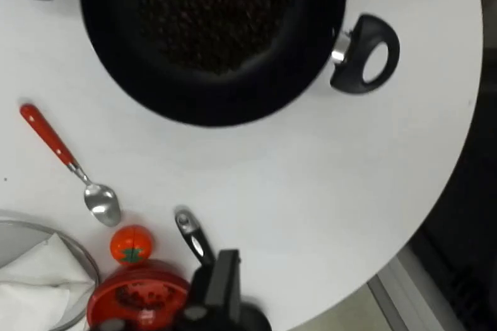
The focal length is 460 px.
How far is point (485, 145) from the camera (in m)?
0.882
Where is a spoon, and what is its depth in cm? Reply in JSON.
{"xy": [67, 159], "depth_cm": 58.1}
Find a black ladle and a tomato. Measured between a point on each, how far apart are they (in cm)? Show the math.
Black ladle: pixel (194, 237), depth ≈ 67.9 cm
Tomato: pixel (130, 244), depth ≈ 64.9 cm
Offset in the image plane ≈ 8.4 cm
Depth offset = 67.9 − 64.9 = 3.0 cm
Straight-line distance = √(offset in the image plane² + depth offset²) = √(8.4² + 3.0²) = 8.9 cm
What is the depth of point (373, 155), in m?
0.684
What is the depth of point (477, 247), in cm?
89.7
